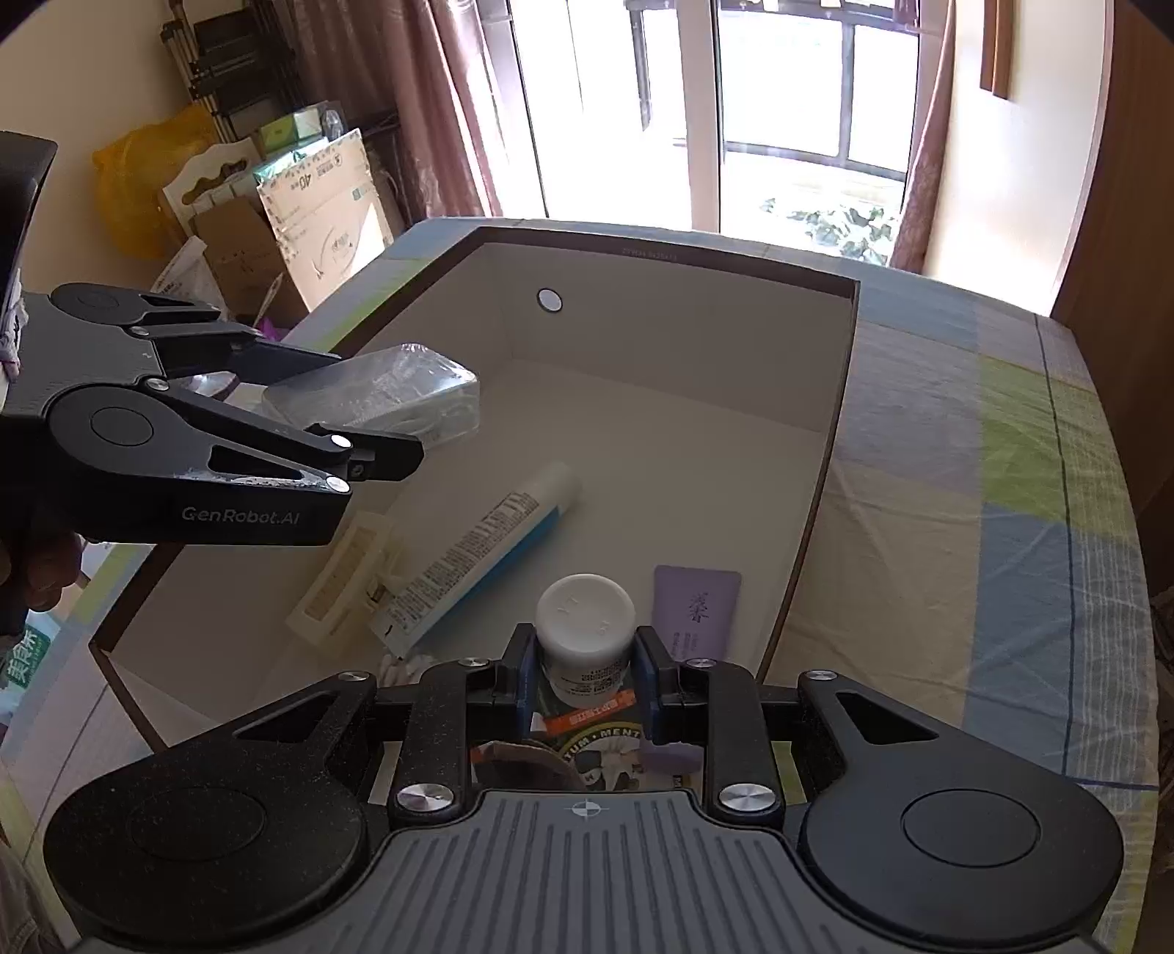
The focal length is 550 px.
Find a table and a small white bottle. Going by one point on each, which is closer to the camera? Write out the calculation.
Table: at (991, 514), depth: about 27.7 cm
Small white bottle: at (585, 624), depth: about 12.8 cm
Compare the depths: 12.8 < 27.7
Answer: small white bottle
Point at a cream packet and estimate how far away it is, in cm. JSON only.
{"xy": [342, 588], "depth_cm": 27.7}
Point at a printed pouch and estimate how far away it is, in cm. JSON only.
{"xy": [595, 742], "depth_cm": 23.5}
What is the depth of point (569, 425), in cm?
36.2
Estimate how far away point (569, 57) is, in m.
1.456
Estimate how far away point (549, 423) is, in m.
0.366
